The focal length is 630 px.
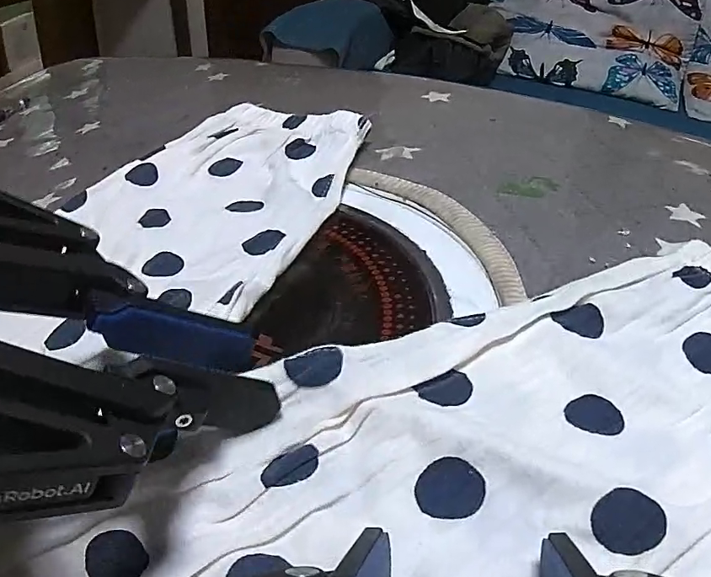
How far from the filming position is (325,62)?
4.504ft

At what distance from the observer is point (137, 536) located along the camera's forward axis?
0.172m

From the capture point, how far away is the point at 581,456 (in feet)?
0.594

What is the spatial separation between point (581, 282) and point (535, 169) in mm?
130

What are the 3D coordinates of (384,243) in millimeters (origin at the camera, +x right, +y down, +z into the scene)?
(14, -22, 306)

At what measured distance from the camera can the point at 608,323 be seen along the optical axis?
23.0cm

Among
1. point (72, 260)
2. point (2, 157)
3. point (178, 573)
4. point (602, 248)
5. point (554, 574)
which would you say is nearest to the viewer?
point (554, 574)

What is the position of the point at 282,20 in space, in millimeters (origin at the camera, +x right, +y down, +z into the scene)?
(-190, -639, 1401)

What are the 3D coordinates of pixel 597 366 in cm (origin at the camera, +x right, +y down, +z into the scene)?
(8.7, 2.7, 21.4)

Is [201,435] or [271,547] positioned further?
[201,435]

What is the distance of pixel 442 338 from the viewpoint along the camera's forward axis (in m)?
0.230

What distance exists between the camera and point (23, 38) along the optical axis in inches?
148.09

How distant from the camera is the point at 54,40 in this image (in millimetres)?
2465

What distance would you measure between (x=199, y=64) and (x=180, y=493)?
1.739 ft

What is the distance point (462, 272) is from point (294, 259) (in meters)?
0.080

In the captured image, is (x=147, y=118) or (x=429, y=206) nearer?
(x=429, y=206)

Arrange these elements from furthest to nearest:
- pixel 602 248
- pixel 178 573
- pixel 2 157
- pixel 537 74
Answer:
pixel 537 74
pixel 2 157
pixel 602 248
pixel 178 573

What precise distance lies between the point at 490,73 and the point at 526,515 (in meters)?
1.471

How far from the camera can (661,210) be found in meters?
0.320

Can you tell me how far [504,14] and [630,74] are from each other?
1.333ft

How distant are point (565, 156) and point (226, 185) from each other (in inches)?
8.18

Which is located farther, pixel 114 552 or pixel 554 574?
pixel 114 552

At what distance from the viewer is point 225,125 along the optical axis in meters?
0.415
